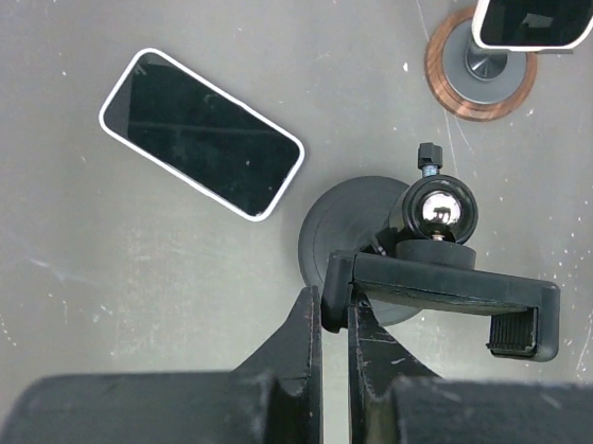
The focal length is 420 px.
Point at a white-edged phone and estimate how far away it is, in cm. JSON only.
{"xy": [204, 135], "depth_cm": 32.3}
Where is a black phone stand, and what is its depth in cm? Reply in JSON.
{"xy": [441, 283], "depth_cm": 13.0}
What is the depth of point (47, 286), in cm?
33.0
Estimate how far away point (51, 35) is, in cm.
32.3
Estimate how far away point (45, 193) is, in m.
0.327
